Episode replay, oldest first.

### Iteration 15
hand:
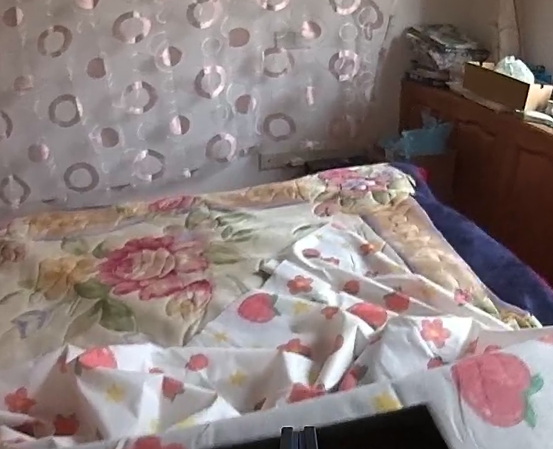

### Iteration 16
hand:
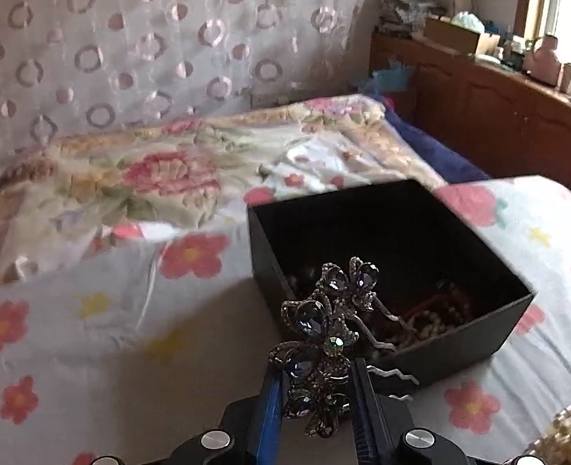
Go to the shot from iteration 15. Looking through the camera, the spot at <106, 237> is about 1.1 m away.
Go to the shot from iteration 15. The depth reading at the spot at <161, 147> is 1.9 m.
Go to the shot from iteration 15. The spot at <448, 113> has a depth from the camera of 1.8 m.
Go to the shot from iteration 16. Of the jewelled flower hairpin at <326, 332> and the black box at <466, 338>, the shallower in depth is the jewelled flower hairpin.
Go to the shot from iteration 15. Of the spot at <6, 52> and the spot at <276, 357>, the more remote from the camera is the spot at <6, 52>.
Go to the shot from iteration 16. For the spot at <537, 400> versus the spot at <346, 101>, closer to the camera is the spot at <537, 400>.
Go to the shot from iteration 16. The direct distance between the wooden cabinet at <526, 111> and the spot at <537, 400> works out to 1.4 m.
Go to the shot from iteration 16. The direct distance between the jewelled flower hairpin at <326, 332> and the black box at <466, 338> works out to 0.1 m.
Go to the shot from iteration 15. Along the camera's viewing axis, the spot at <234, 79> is 1.9 m out.
